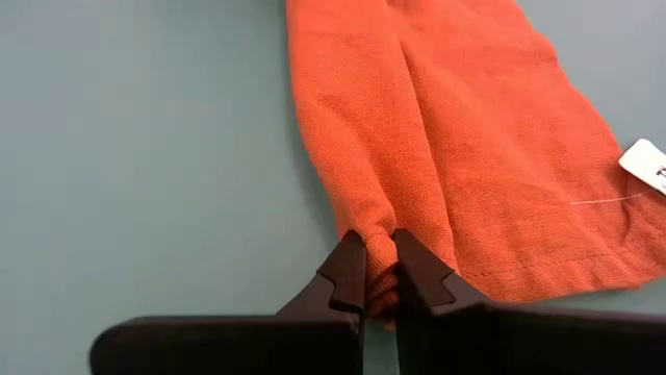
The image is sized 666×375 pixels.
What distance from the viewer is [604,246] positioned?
0.130m

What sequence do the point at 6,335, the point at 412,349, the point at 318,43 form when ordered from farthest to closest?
the point at 318,43, the point at 6,335, the point at 412,349

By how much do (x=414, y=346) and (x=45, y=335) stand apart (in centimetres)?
12.0

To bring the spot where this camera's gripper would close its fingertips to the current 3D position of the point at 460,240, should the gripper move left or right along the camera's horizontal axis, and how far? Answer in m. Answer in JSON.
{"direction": "right", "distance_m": 0.036}

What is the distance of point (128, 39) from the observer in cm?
15.0

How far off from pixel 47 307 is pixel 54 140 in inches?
2.48

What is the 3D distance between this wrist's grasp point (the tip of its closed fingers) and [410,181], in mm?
31

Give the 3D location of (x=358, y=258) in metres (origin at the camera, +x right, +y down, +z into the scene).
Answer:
(0.005, 0.017, 0.083)

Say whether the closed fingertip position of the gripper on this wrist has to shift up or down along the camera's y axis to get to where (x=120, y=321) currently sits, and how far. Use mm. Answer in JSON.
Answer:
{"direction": "down", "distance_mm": 27}

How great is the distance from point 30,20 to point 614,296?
0.271 meters

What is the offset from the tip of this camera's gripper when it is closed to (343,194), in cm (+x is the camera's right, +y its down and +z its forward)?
(-0.8, -1.7, 0.3)

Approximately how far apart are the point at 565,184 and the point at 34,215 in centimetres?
20.6

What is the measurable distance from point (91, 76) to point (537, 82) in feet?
0.656

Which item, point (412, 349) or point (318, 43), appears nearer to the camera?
point (412, 349)

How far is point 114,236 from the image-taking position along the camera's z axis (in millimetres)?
121

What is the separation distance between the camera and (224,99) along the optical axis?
14.4 cm

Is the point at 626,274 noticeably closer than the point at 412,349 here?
No

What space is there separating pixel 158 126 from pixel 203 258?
0.059 metres

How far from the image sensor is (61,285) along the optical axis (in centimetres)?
11.4

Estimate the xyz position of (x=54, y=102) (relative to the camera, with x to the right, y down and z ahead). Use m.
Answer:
(-0.115, -0.035, 0.135)

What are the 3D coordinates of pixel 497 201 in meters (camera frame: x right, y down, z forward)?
(0.064, 0.005, 0.131)

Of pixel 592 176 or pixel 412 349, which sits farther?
pixel 592 176

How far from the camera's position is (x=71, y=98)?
13.6cm

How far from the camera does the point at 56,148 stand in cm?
12.8

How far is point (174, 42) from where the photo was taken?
0.500 feet

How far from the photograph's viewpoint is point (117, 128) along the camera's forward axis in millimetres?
134

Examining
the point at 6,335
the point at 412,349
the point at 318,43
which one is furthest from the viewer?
the point at 318,43
